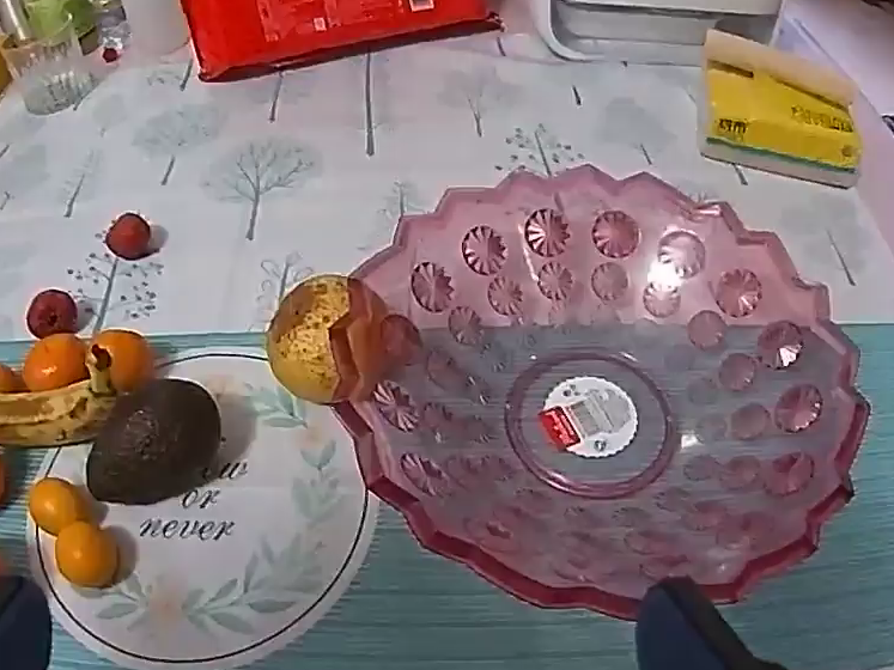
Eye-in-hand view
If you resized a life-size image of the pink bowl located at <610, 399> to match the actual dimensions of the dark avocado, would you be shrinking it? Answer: yes
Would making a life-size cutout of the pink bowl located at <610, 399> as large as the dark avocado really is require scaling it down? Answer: yes
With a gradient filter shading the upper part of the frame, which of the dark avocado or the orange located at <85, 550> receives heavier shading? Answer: the dark avocado
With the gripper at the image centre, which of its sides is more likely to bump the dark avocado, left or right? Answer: left
